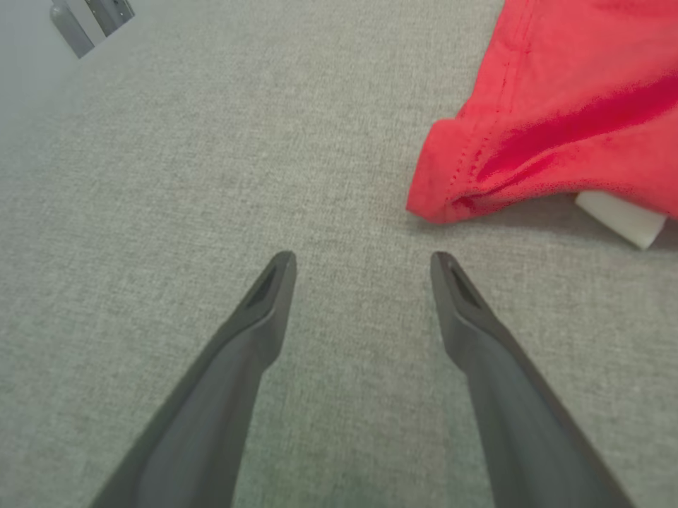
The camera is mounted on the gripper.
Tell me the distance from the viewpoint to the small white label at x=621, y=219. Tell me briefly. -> It's about 10.4 cm away.
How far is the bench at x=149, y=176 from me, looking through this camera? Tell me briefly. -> Its depth is about 14.6 cm.
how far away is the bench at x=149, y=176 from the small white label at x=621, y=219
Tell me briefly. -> Somewhere around 17.6 cm.
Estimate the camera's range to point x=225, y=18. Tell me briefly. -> Estimated at 21.9 cm.
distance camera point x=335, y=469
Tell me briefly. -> I'd say 9.1 cm.
